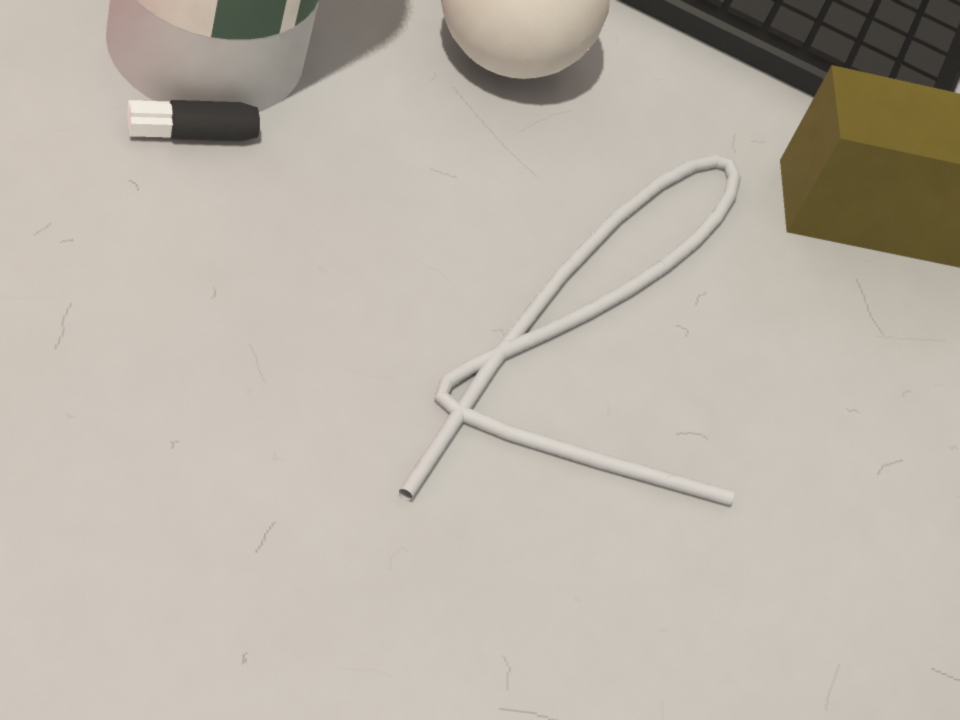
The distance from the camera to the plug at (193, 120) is sixty-six centimetres.
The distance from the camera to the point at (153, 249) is sixty-four centimetres.
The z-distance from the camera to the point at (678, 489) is sixty-three centimetres.
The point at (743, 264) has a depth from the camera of seventy centimetres.
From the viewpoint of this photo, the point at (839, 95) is sixty-nine centimetres away.
